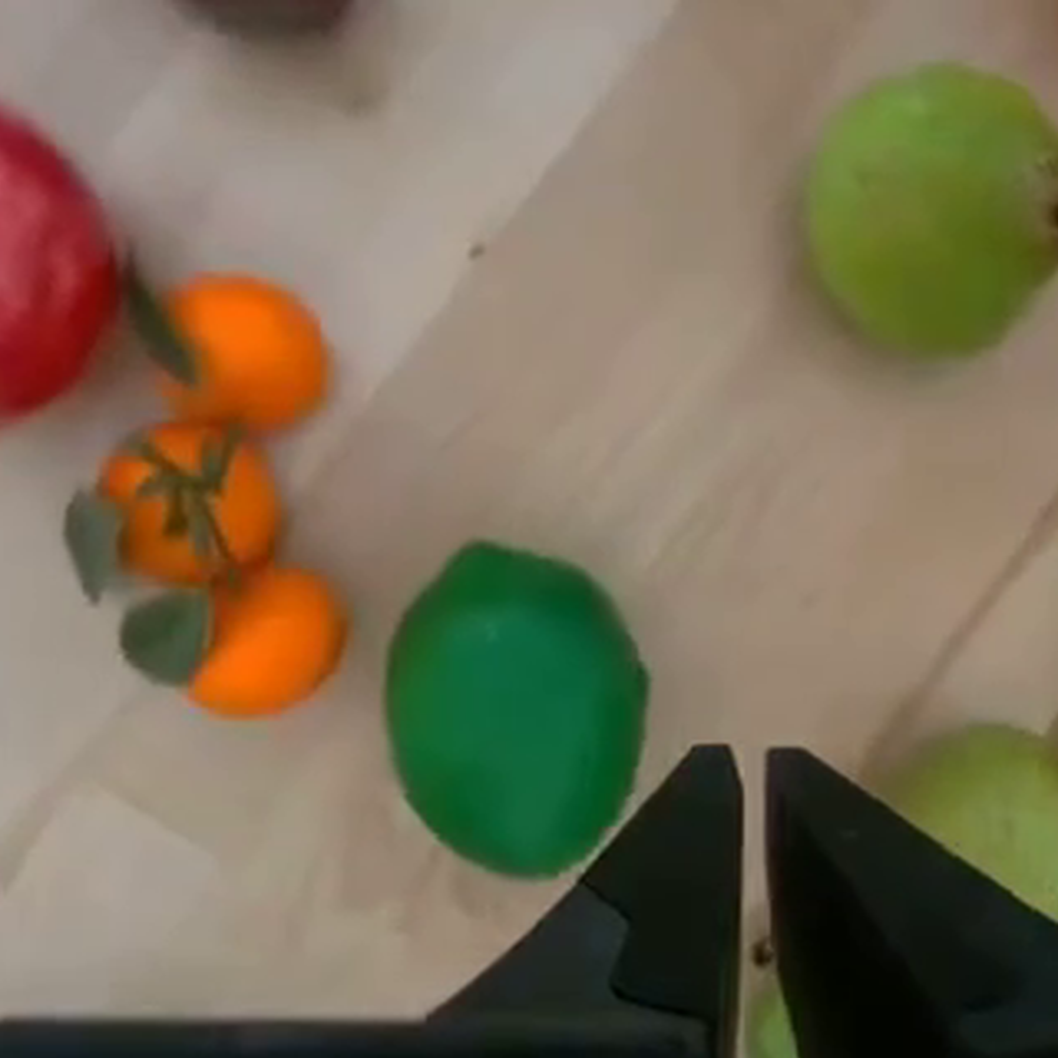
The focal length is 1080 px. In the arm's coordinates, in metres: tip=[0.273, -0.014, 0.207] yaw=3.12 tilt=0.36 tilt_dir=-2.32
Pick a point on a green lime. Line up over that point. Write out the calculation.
Green lime: pixel (514, 702)
Spot straight below the gripper: (533, 631)
Gap right in the image: about -0.006 m
Gap up in the image: about -0.016 m
Image right, in the arm's axes = (cos(yaw), sin(yaw)) = (cos(3.12), sin(3.12)) = (-1.000, 0.022)
Image up, in the arm's axes = (-sin(yaw), cos(yaw)) = (-0.022, -1.000)
Move = gap right * image right + gap up * image up = -0.006 * (-1.000, 0.022) + (-0.016) * (-0.022, -1.000) = (0.006, 0.016) m
Target = tip + move = (0.273, -0.014) + (0.006, 0.016) = (0.279, 0.002) m
Distance to move = sqrt(0.006^2 + 0.016^2) = 0.017 m
Lined up before moving (within 0.02 m)? 0.017 < 0.02, so yes
